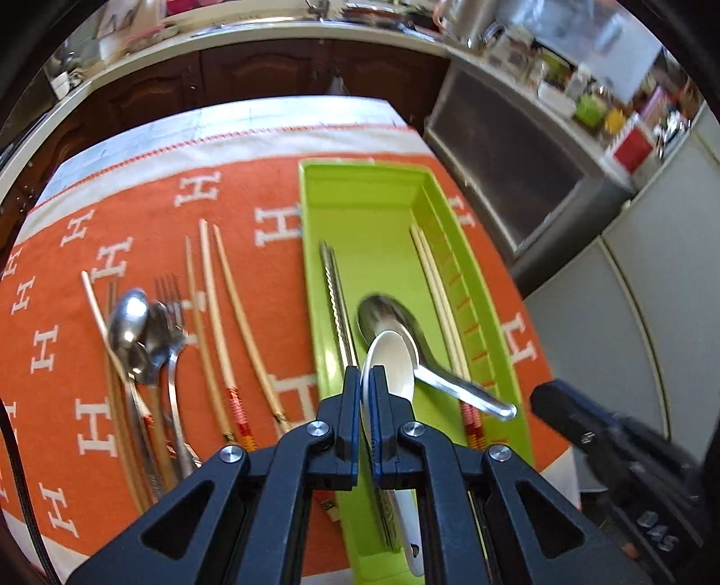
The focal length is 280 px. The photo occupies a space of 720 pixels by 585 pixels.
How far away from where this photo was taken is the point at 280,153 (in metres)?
0.273

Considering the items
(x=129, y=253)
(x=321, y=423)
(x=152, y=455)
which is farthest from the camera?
(x=129, y=253)

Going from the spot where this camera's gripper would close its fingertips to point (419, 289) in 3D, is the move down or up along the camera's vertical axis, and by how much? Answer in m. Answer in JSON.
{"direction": "up", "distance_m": 0.048}

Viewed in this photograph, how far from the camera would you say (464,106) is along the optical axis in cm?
61.4

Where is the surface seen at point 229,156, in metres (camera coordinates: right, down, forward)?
(-0.148, -0.171, 0.260)

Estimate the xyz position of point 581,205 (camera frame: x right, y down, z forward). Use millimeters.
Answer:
(451, -202, 399)

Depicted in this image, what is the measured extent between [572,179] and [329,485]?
0.628 meters

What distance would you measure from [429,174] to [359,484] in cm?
25.1

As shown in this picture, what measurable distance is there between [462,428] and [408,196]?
0.206 m

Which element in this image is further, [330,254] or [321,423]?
[330,254]

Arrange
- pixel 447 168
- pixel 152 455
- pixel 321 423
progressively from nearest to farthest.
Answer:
pixel 321 423 < pixel 152 455 < pixel 447 168

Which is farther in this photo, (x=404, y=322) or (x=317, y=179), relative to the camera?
(x=317, y=179)

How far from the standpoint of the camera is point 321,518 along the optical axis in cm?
13.3

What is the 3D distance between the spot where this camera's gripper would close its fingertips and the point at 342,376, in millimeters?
46

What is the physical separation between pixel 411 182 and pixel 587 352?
0.538m

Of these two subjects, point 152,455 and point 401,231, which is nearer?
point 152,455

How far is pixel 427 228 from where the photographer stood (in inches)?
9.37

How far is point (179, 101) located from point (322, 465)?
2.953 ft

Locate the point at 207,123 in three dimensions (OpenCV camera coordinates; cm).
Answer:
(-22.2, -26.8, 29.8)

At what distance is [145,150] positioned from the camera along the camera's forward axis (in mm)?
255

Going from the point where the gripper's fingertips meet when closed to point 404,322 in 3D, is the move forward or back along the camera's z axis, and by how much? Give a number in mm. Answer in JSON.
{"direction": "forward", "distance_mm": 55}

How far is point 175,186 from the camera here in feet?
0.750

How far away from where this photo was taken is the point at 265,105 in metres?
0.341

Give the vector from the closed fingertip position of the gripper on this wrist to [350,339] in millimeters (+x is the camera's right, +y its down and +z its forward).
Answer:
(-5, -12, 54)

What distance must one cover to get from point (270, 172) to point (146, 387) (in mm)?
232

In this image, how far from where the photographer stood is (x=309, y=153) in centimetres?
28.1

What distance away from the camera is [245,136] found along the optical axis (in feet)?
0.930
